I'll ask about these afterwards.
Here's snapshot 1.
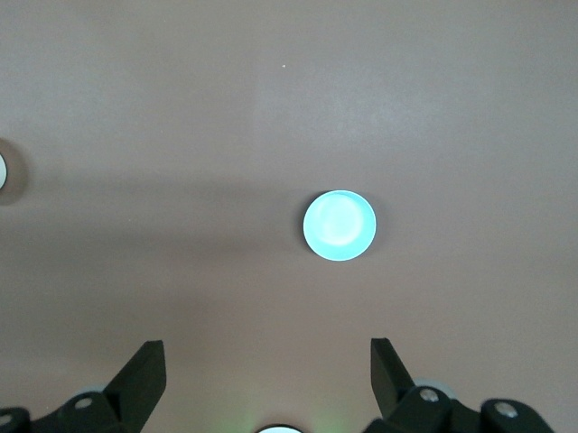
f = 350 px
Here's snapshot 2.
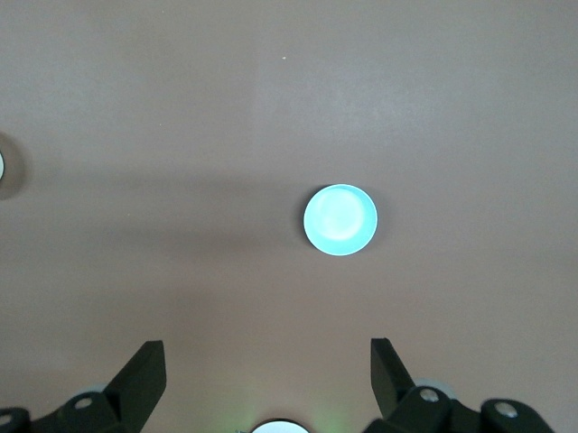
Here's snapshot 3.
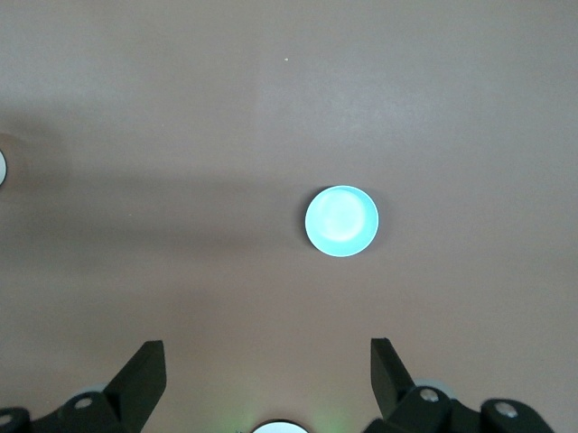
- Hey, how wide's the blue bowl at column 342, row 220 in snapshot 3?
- 124 mm
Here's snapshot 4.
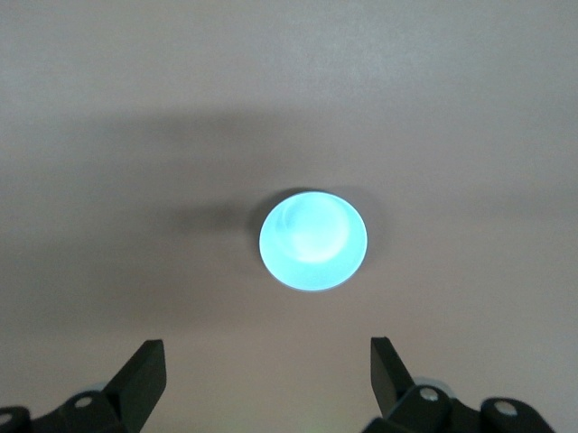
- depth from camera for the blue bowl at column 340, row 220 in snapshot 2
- 603 mm
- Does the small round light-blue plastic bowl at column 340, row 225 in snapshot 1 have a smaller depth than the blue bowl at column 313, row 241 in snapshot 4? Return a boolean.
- False
